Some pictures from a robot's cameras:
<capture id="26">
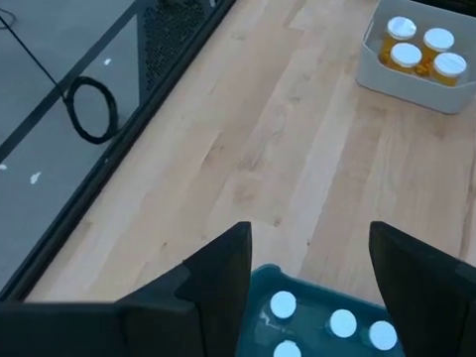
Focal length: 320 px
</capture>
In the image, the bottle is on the right.
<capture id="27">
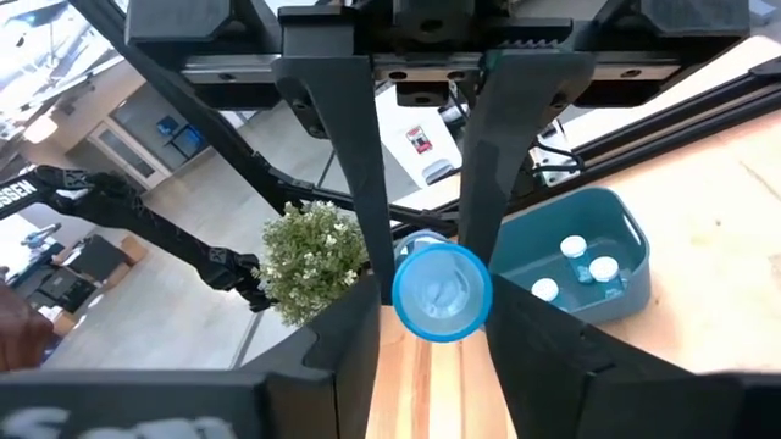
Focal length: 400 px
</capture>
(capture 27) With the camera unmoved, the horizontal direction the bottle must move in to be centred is left.
